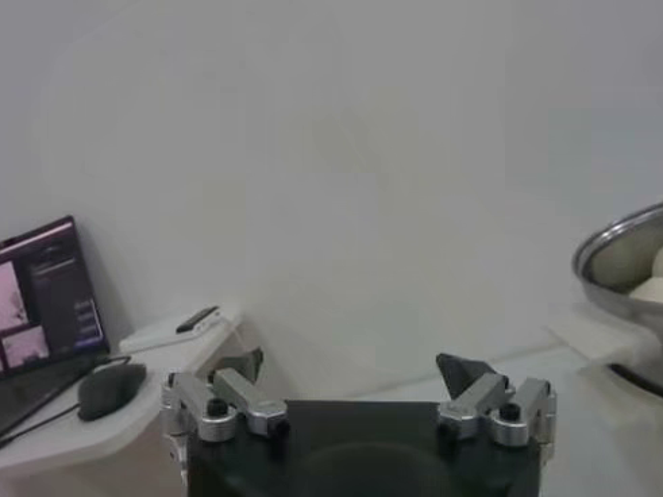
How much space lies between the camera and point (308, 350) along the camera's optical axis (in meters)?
0.756

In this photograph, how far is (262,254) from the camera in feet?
2.423

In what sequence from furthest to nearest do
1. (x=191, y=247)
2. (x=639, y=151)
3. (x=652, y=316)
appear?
(x=191, y=247) > (x=639, y=151) > (x=652, y=316)

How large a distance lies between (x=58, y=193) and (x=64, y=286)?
0.546 feet

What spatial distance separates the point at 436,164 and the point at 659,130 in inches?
11.84

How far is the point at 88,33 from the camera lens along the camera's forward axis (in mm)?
722

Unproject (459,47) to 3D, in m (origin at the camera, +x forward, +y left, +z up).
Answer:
(0.625, -0.181, 0.283)

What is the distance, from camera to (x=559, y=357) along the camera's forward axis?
2.107 feet

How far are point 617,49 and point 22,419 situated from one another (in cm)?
93.8

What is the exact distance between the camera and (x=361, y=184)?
0.687 metres

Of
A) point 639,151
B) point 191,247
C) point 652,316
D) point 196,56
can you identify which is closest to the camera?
point 652,316

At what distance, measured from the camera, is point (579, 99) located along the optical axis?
611 millimetres

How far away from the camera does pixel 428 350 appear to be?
2.355ft

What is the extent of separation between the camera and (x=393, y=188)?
68.0 centimetres

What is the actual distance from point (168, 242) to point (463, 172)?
1.642ft

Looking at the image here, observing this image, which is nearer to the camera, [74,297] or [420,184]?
[420,184]

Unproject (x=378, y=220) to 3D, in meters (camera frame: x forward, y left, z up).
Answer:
(0.694, -0.073, 0.043)

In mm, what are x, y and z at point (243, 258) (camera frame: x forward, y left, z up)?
(746, 147, -17)

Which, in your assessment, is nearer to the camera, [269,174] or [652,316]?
[652,316]

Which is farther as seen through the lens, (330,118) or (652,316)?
(330,118)

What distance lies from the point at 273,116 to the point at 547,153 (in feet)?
1.345

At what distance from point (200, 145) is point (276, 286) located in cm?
26.2

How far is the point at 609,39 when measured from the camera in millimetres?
590
